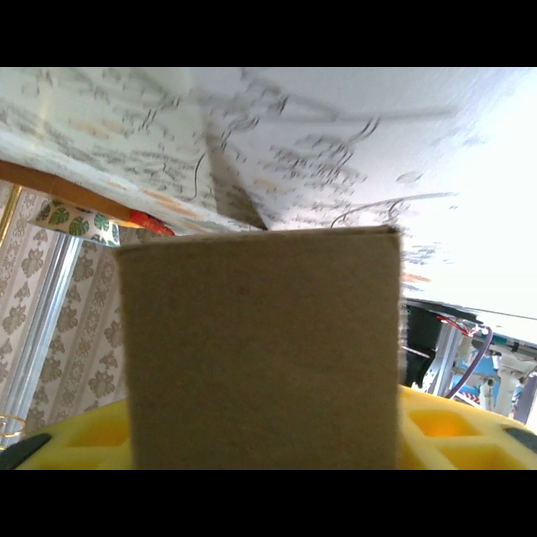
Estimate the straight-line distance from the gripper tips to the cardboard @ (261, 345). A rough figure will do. 0.05 m
